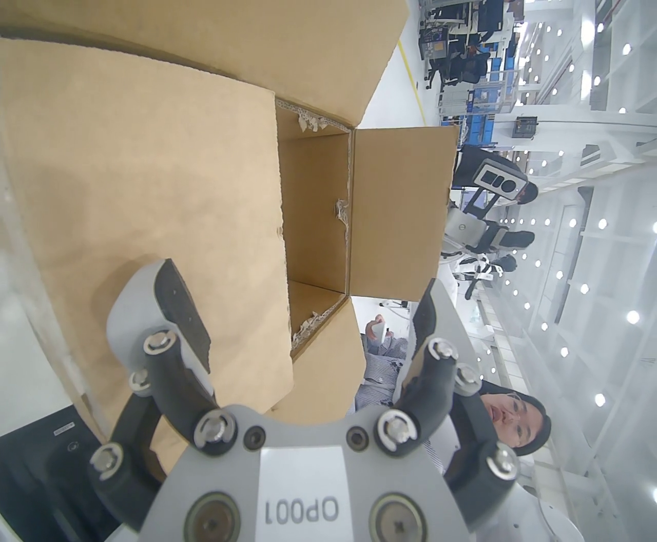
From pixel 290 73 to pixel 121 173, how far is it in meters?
0.138

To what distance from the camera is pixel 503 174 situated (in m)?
0.330

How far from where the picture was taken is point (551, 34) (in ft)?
15.826

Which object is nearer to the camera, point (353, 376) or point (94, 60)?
point (94, 60)

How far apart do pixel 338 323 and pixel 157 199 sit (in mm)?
265

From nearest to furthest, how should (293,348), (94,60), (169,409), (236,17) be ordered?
(169,409)
(94,60)
(236,17)
(293,348)

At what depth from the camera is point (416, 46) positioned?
360.8 cm

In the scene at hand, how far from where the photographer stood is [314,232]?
0.369 m

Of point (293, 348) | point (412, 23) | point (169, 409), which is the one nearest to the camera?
point (169, 409)

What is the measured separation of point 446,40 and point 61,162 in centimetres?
572.5

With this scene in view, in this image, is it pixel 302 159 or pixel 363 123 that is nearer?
pixel 302 159

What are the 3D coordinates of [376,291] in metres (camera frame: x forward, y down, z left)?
(0.355, 0.035, -0.093)

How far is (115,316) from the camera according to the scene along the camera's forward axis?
0.078 m

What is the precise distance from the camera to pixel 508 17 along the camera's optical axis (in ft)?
12.069

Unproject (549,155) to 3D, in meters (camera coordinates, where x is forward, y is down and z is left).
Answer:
(6.657, -3.268, -6.919)

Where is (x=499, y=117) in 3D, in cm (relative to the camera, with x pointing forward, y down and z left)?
(655.8, -423.8, -529.6)

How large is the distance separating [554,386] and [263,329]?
8736mm

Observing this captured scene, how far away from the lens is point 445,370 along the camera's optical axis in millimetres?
78

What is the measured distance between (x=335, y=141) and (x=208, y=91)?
8.61 inches

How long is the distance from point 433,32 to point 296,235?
5.406 metres

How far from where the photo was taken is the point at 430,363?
0.260 feet

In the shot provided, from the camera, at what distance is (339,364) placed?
0.316 m

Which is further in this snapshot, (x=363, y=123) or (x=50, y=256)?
(x=363, y=123)
